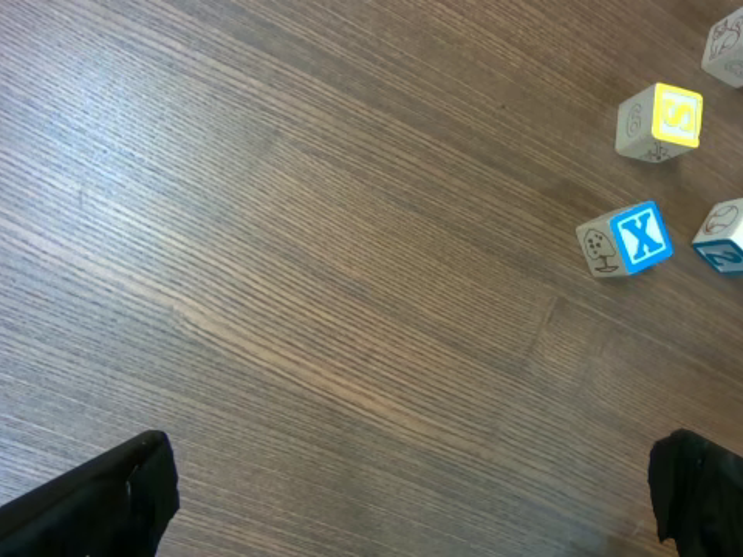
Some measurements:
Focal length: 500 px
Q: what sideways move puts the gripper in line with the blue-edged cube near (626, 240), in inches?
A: 4.0 inches right
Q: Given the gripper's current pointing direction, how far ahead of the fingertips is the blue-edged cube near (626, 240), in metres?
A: 0.160 metres
